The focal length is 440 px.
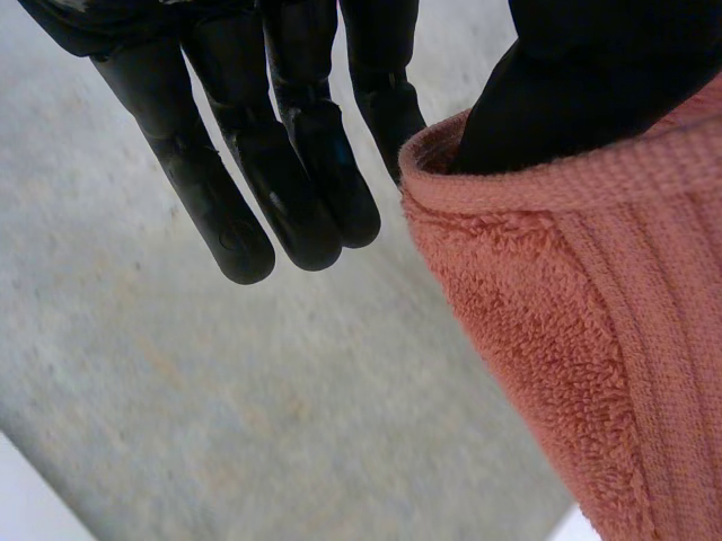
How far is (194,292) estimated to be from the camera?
0.700 meters

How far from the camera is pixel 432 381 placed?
2.266 feet

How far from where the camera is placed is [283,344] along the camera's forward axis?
691 millimetres

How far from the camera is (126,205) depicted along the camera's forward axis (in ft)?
2.373

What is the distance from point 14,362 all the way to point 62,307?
10.5 cm

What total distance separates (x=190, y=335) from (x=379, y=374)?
0.301 m

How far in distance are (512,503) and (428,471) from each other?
13.6 cm

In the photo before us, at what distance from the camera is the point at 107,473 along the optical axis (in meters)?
0.642

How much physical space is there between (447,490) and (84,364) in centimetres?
58.3

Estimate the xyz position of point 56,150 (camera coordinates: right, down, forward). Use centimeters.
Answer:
(-51.3, -20.8, 73.7)

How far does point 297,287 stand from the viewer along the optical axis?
0.710 m

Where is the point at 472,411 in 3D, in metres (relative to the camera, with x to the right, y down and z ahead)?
(0.170, 0.214, 0.684)

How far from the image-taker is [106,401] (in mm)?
662

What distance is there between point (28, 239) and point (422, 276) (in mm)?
637

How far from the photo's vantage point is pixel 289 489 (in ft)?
2.128

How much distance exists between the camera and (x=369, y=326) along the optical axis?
2.308ft

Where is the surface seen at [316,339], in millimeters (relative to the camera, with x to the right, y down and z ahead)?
(-72, 103, 695)

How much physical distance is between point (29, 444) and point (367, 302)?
0.542 meters
